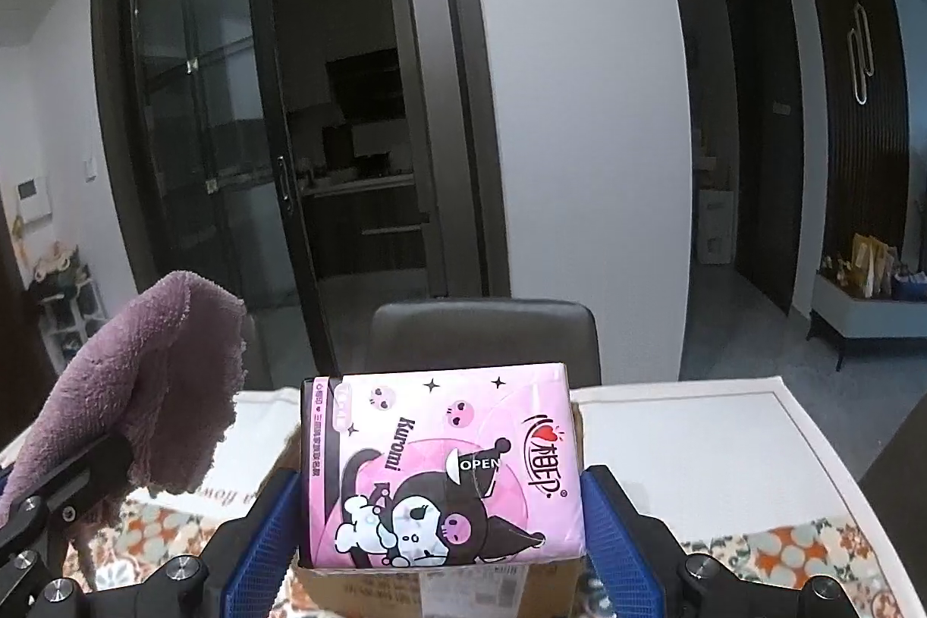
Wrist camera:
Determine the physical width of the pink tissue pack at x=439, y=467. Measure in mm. roughly 69 mm
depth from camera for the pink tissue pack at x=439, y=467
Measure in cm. Around 11.3 cm.
